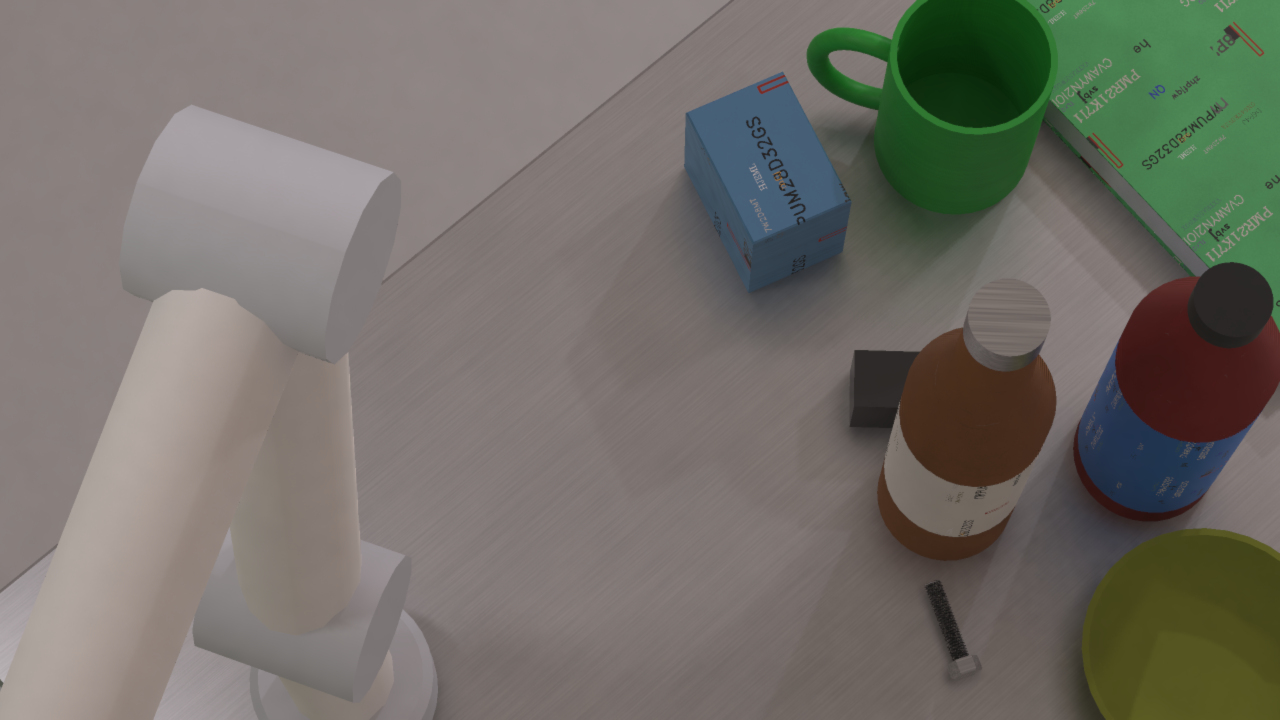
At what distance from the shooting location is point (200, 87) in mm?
2234

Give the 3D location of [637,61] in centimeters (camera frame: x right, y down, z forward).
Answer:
(-0.2, -24.4, 224.0)

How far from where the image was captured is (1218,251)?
1222mm

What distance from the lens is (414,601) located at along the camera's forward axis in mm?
1195

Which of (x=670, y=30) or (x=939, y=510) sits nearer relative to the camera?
(x=939, y=510)

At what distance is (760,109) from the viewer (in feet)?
3.947

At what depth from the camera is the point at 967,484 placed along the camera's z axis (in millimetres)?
1089

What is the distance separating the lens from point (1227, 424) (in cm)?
107.6

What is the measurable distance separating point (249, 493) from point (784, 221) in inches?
13.98

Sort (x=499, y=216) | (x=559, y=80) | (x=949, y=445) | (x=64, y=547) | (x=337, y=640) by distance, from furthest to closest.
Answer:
(x=559, y=80)
(x=499, y=216)
(x=949, y=445)
(x=337, y=640)
(x=64, y=547)

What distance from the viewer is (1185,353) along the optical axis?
105.5cm

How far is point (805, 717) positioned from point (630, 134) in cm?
28.3

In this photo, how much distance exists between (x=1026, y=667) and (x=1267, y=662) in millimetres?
103

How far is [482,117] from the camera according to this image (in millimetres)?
2224

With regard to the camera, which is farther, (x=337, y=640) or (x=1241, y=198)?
(x=1241, y=198)

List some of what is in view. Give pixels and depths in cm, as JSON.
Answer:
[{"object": "mug", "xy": [956, 85], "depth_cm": 127.0}, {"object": "block", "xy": [877, 386], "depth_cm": 119.5}]

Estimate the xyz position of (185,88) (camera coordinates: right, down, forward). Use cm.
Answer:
(-37.1, -22.1, 223.4)

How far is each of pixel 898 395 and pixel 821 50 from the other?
0.156 meters
